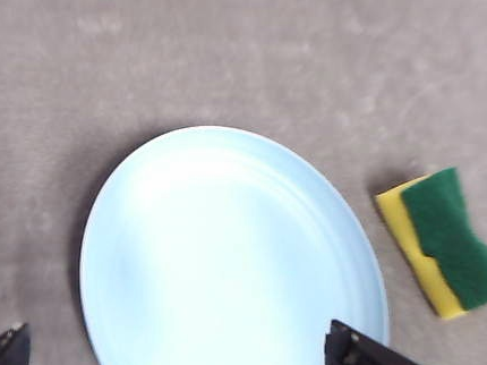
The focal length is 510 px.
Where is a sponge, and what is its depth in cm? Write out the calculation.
Pixel: (460, 273)
Edges: (413, 180), (481, 303)
Span in the image = sqrt((481 - 413)**2 + (303 - 180)**2) = 141 px
True span ~ 10.0 cm
Depth = focal length * true span / span in the image = 510 * 10.0 / 141 = 36.2 cm
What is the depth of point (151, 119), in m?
0.34
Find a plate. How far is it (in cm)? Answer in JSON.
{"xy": [223, 252], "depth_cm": 32.0}
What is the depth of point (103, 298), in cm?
27.9
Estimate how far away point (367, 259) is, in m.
0.34
